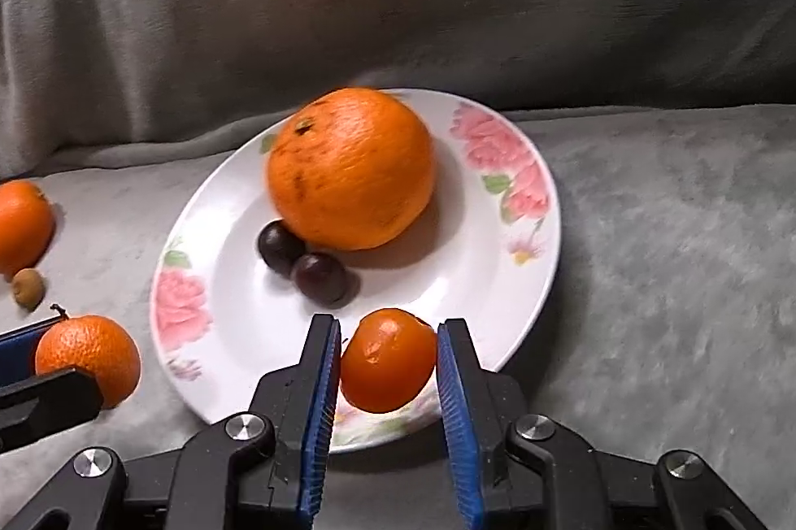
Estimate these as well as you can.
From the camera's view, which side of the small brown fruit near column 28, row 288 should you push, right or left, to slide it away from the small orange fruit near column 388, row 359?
Right
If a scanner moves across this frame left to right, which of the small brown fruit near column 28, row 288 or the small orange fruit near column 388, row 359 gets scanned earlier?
The small brown fruit
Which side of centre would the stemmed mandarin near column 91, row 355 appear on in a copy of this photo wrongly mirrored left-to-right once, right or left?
Right
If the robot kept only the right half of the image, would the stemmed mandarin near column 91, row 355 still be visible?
No
